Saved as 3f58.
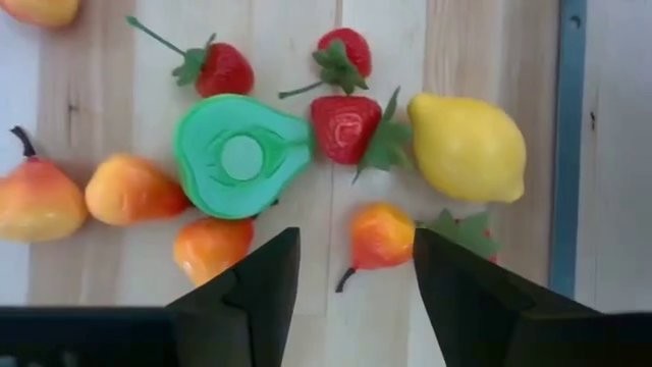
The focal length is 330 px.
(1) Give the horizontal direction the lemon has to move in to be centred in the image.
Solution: Left
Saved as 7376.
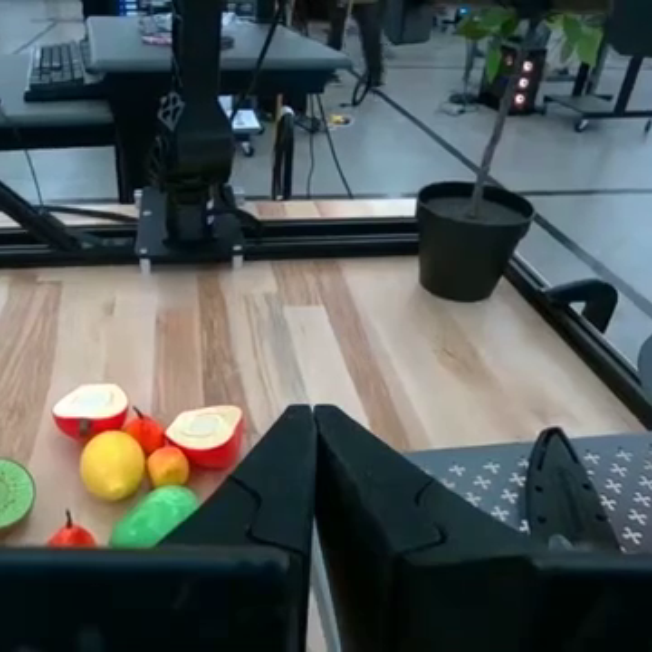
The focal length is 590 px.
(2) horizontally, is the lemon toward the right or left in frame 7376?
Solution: Left
